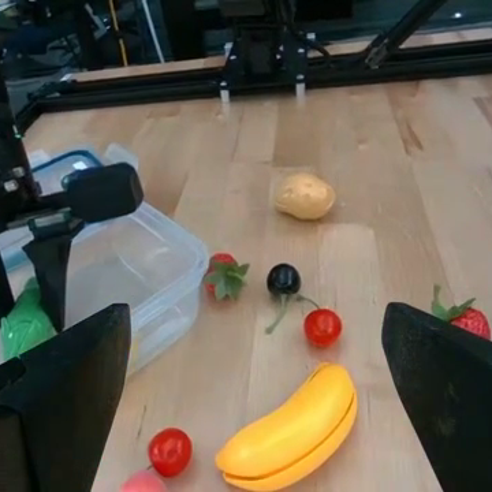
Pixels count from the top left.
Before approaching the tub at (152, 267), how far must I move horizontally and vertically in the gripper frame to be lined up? Left: 5.9 cm; down: 9.0 cm
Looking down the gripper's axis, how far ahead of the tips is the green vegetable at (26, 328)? 15.4 cm
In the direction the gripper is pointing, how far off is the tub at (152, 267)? 26.2 cm
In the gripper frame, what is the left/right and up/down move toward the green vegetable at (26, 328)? Left: 12.8 cm; down: 8.9 cm
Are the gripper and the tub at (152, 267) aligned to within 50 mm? No
